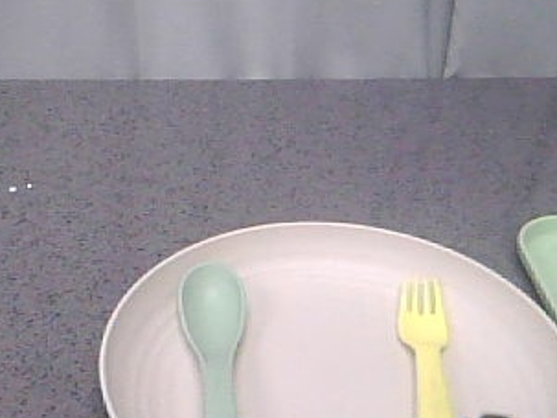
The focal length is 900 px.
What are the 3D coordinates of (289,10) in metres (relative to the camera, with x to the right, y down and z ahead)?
(0.008, -0.159, 0.739)

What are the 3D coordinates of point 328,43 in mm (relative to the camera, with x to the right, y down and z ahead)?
(40, -136, 759)

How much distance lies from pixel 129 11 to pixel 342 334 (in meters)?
0.365

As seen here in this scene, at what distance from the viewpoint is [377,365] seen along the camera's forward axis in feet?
1.520

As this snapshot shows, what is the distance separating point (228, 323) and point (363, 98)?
1.081 feet

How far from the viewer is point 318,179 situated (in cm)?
62.8

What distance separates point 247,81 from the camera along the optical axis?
2.506 ft

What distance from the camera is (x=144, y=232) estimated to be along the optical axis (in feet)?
1.839

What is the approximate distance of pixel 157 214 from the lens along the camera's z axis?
1.901ft

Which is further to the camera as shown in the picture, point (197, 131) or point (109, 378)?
point (197, 131)

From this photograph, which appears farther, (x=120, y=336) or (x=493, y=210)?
(x=493, y=210)

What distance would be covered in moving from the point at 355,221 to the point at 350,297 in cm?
9.2

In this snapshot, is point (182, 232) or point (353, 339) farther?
point (182, 232)

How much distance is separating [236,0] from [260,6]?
2.0cm

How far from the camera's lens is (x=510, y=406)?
1.440ft

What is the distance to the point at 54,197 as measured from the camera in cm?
59.1

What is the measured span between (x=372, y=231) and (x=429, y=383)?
0.109 meters

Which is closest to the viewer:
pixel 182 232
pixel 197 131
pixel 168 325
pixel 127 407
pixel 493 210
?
pixel 127 407

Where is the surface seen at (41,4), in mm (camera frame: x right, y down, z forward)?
(-188, -162, 714)

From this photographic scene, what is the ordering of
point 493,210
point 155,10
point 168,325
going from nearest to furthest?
point 168,325 → point 493,210 → point 155,10

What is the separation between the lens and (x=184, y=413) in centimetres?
42.7

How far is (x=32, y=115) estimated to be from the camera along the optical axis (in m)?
0.694

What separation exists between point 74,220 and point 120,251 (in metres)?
0.047
